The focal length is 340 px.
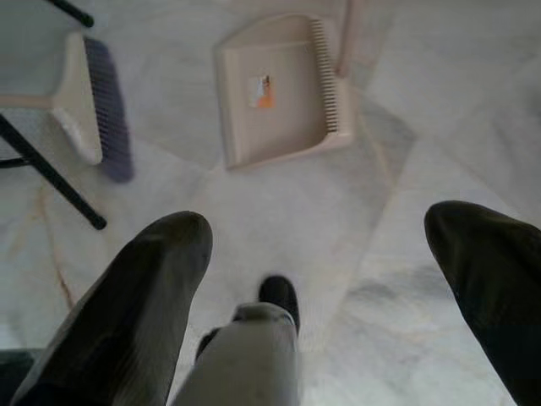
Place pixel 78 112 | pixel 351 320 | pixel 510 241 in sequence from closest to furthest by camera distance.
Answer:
pixel 510 241, pixel 78 112, pixel 351 320

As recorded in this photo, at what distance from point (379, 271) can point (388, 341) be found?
0.124 m

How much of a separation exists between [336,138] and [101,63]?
0.482 m

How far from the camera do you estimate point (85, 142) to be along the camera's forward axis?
567mm

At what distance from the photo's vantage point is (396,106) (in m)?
0.649

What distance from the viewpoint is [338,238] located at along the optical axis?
63.6 centimetres

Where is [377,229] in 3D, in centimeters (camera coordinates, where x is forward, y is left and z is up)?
(63.2, -19.7, -5.6)

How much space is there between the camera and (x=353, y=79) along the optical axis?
655 mm

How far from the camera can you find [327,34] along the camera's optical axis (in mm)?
579

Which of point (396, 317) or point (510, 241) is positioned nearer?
point (510, 241)

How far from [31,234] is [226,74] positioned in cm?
49.8

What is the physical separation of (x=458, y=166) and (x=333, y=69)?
295mm

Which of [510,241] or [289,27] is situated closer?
[510,241]

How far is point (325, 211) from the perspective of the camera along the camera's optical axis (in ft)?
2.104

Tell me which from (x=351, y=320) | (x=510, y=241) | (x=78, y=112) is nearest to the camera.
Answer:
(x=510, y=241)

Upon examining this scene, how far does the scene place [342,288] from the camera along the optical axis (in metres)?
0.627

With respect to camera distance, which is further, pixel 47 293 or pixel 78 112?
pixel 47 293

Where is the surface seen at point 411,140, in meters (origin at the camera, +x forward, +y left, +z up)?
(0.643, -0.264, 0.109)

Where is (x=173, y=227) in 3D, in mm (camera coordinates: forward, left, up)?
(84, 24, -7)

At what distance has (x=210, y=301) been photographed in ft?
2.108

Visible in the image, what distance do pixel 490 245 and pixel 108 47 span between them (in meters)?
0.817

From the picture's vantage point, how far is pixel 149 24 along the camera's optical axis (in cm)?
71.5

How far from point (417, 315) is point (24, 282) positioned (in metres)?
0.749
